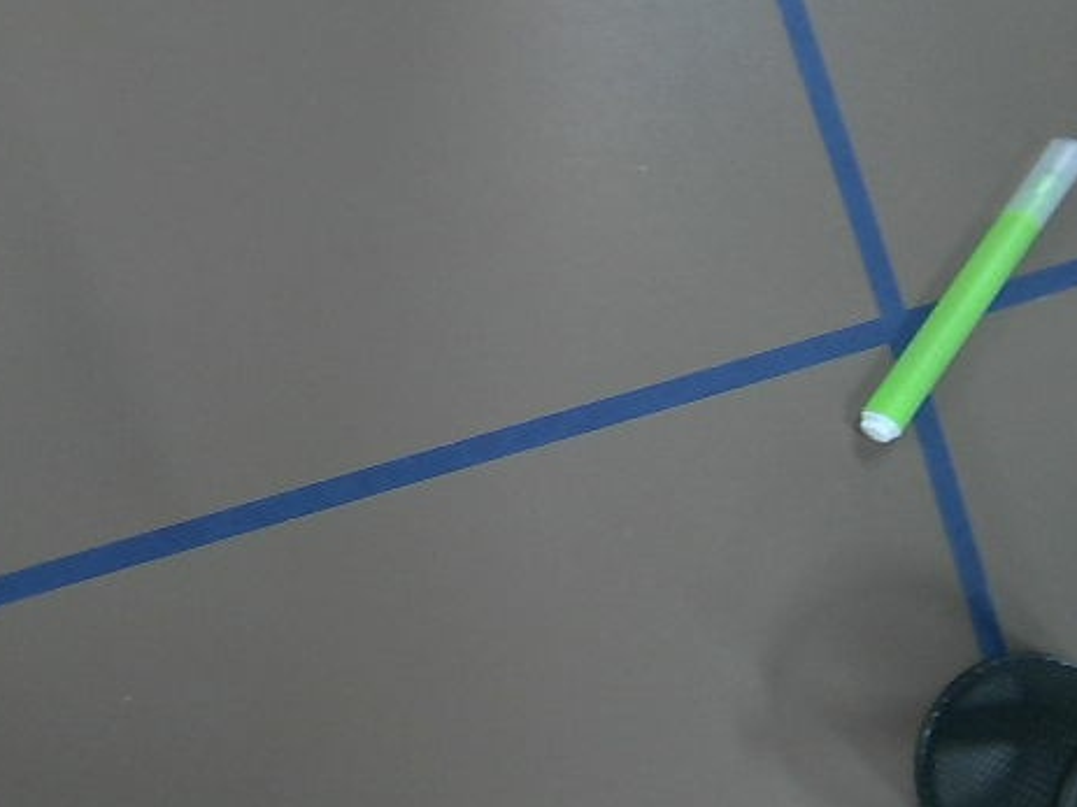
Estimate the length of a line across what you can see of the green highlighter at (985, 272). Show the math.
True size ≈ 13.4 cm
Edge pixels: (871, 438), (1076, 142)
Apparent size = √((1076 - 871)² + (438 - 142)²) = 360 px
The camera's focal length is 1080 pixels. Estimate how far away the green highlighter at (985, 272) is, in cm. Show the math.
Depth = focal length × true size / apparent size = 1080 × 13.4 / 360 = 40.2 cm
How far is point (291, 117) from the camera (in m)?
0.37
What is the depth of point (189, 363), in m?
0.37
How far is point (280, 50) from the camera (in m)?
0.37
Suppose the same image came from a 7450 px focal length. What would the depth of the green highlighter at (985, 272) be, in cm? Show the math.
Depth = focal length × true size / apparent size = 7450 × 13.4 / 360 = 277.3 cm
